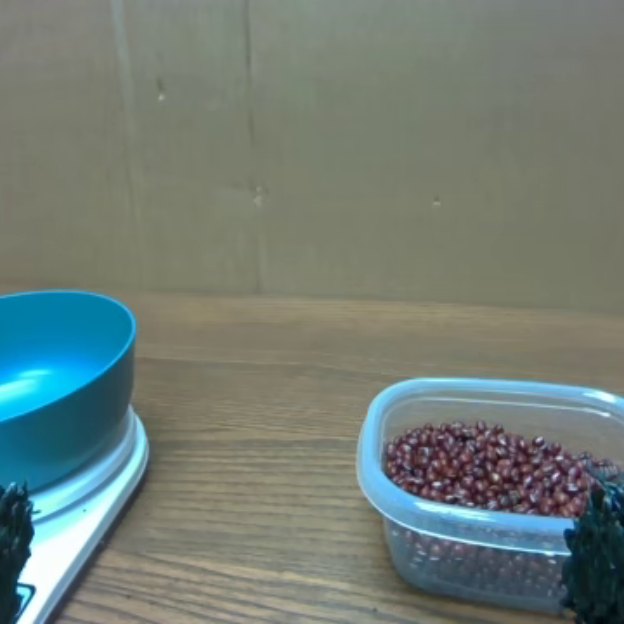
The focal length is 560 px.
Prompt: For the white scale at (78, 505) to come early in a sideways sweep across the picture, which side should the sweep start on, right or left?
Response: left

Prompt: To push the white scale at (78, 505) aside, should the gripper travel along the right or left part of the frame?
Response: left

